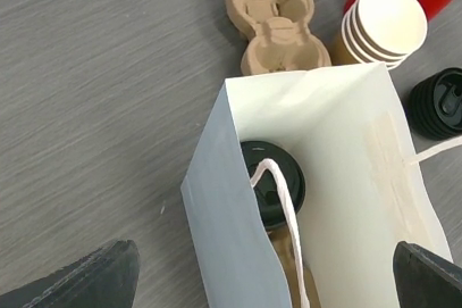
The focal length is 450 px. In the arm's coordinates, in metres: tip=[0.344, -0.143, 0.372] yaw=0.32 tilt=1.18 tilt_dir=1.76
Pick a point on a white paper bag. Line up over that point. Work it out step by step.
White paper bag: pixel (337, 117)
Going straight down, the gripper lands at: (169, 299)
Error right in the image ~ 0.108 m
Error up in the image ~ 0.134 m
Image right, in the arm's axes = (cos(yaw), sin(yaw)) = (cos(0.32), sin(0.32)) = (0.949, 0.315)
Image up, in the arm's axes = (-sin(yaw), cos(yaw)) = (-0.315, 0.949)
Move = error right * image right + error up * image up = 0.108 * (0.949, 0.315) + 0.134 * (-0.315, 0.949) = (0.060, 0.161) m
Target = tip + move = (0.344, -0.143) + (0.060, 0.161) = (0.404, 0.018) m
Length of the move = sqrt(0.060**2 + 0.161**2) = 0.172 m
Lined up already (within 0.02 m)? 0.172 >= 0.02, so no
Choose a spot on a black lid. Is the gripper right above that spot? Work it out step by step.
Black lid: pixel (257, 151)
Going straight down, the gripper lands at: (169, 299)
Error right in the image ~ 0.060 m
Error up in the image ~ 0.128 m
Image right, in the arm's axes = (cos(yaw), sin(yaw)) = (cos(0.32), sin(0.32)) = (0.949, 0.315)
Image up, in the arm's axes = (-sin(yaw), cos(yaw)) = (-0.315, 0.949)
Move = error right * image right + error up * image up = 0.060 * (0.949, 0.315) + 0.128 * (-0.315, 0.949) = (0.017, 0.140) m
Target = tip + move = (0.344, -0.143) + (0.017, 0.140) = (0.361, -0.003) m
Length of the move = sqrt(0.017**2 + 0.140**2) = 0.141 m
Lined up (within 0.02 m)? 0.141 >= 0.02, so no
